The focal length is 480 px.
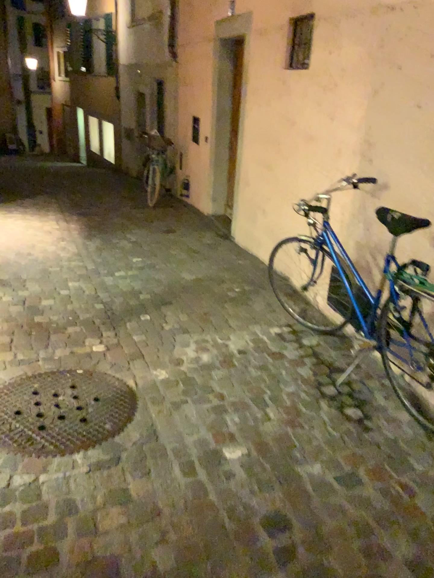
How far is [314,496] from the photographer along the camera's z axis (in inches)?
69.1

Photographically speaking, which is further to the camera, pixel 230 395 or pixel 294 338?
pixel 294 338

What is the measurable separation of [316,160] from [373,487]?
2.37 metres

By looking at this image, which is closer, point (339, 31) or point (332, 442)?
point (332, 442)

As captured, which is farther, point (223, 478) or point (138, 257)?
point (138, 257)

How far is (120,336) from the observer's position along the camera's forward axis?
3.00 metres

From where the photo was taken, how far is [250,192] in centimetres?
475

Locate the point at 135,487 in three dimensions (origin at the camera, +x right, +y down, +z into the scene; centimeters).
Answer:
(-29, 75, 175)

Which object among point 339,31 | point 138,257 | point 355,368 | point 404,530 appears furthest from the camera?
point 138,257

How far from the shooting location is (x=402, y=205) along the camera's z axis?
251 centimetres

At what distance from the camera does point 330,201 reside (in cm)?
286

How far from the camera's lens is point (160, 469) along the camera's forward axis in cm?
185

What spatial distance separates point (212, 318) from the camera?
333cm

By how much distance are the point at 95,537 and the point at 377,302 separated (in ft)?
5.82

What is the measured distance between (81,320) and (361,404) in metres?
1.83

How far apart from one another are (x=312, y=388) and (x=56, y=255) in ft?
9.70

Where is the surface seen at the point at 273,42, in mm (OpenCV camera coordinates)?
(494, -2067, 4145)

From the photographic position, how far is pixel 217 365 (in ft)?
8.83

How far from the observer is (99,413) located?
2.21 meters

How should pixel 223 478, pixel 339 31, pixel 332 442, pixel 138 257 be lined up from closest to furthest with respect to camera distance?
pixel 223 478 → pixel 332 442 → pixel 339 31 → pixel 138 257

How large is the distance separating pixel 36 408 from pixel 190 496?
91 centimetres

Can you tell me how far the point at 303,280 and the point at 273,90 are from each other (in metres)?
1.88

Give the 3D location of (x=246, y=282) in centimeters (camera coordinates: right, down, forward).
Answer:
(25, 0, 402)
